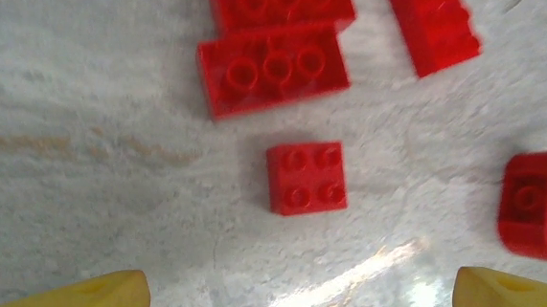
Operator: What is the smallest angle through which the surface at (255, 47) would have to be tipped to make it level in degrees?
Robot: 13 deg.
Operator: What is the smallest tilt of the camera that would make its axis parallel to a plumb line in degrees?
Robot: 15 deg.
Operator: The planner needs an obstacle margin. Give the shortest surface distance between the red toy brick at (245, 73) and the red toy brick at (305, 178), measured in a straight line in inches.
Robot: 0.7 in.
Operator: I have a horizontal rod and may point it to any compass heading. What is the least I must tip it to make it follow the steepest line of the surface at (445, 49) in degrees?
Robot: 7 deg.
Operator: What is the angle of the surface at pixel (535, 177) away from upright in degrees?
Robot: 0 deg.
